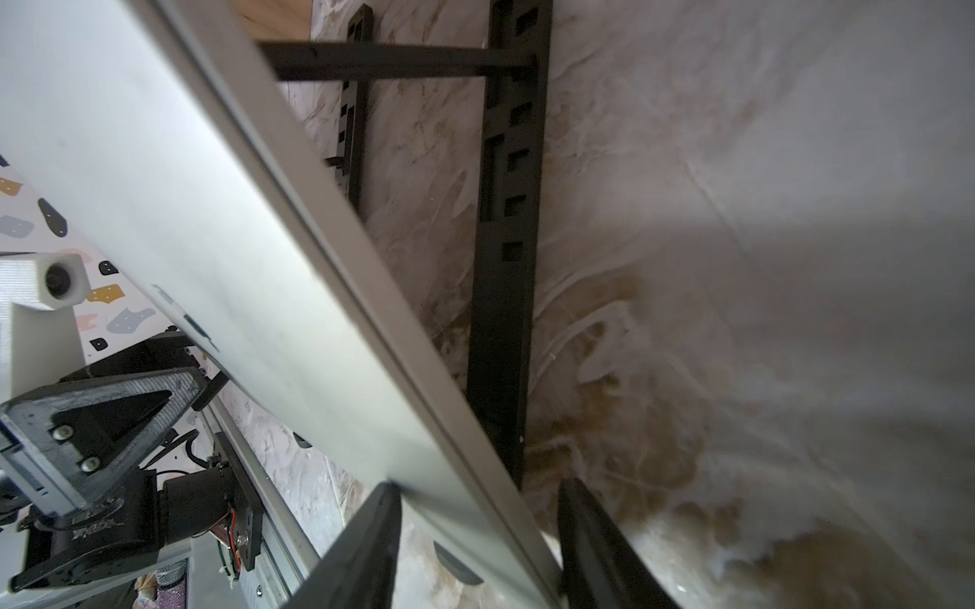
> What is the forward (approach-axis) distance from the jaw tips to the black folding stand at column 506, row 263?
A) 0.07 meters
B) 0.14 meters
A
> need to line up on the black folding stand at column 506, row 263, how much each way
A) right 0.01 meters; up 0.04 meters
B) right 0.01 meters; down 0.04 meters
A
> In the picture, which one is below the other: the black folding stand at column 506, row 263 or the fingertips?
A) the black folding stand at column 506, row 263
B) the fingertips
B
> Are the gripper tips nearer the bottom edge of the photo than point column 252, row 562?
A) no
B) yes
A
